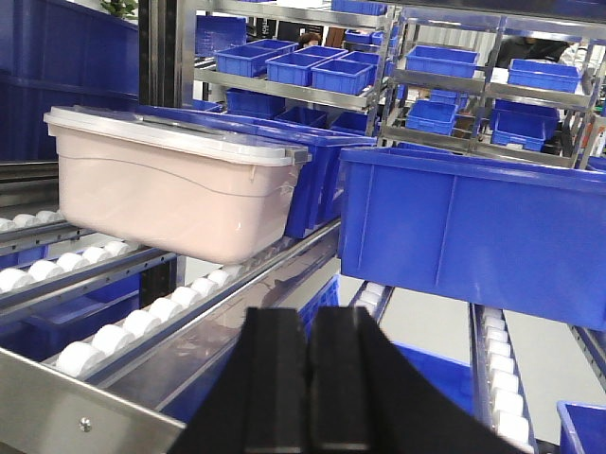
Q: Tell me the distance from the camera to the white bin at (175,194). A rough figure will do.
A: About 55 centimetres.
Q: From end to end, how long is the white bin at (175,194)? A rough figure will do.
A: About 30 centimetres.
